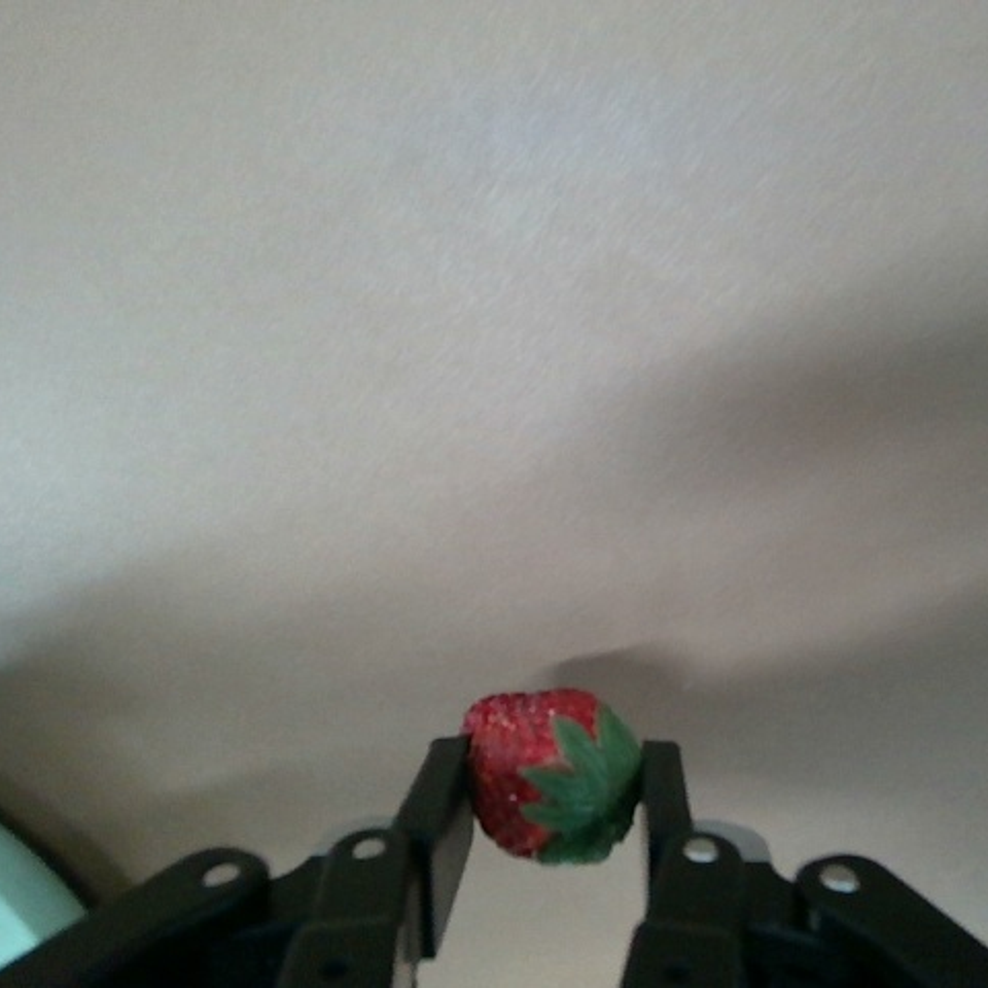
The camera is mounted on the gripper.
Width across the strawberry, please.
about 0.031 m
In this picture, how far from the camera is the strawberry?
about 0.142 m
